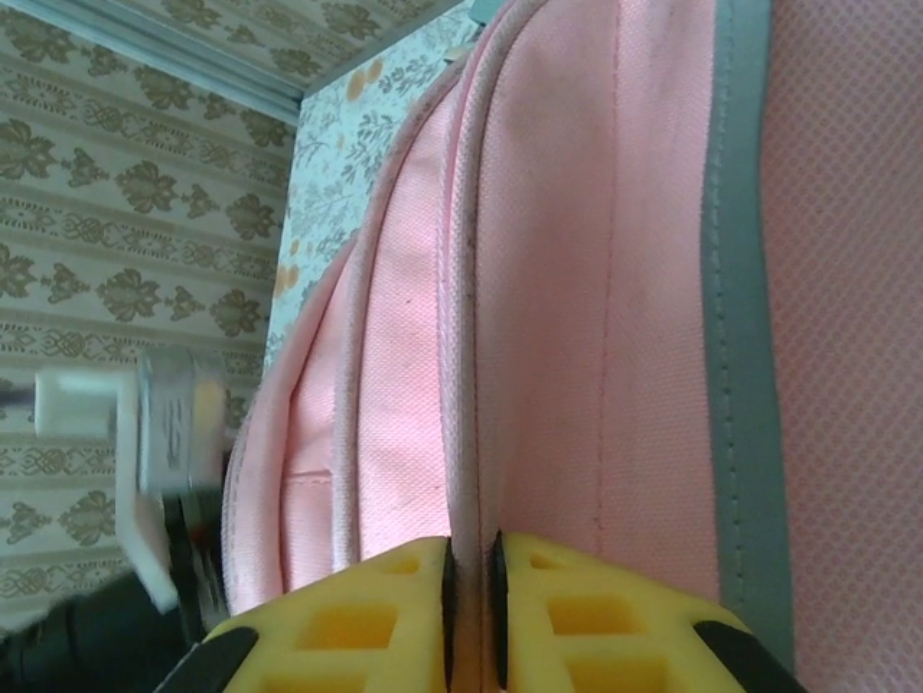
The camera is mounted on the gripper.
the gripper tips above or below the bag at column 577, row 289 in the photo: below
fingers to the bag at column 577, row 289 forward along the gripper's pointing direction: 35 mm
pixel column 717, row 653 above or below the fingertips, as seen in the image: below
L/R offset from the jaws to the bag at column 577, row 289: right by 21 mm
